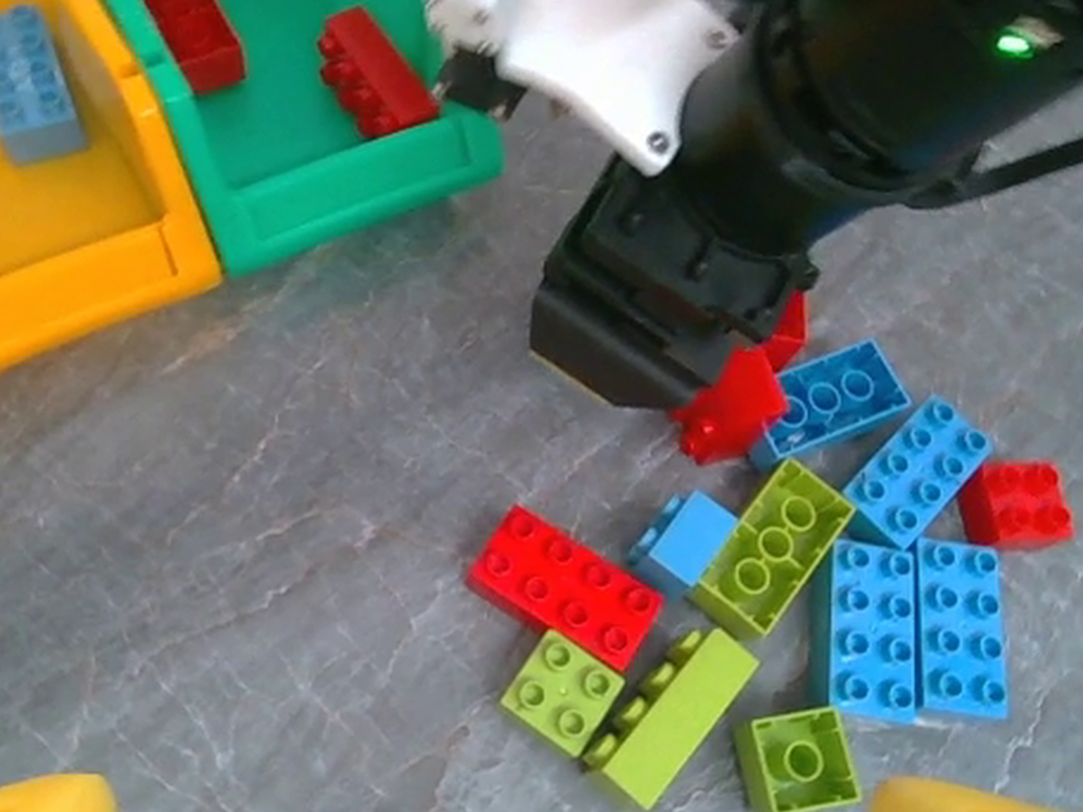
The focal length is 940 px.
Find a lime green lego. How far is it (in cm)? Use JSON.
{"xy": [796, 518], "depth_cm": 35.4}
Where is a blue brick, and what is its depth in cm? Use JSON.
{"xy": [910, 480], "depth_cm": 35.9}
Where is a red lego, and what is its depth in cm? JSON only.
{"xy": [530, 571], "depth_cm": 33.1}
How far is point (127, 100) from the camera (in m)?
0.313
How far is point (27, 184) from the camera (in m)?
0.383
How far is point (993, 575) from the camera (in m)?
0.348
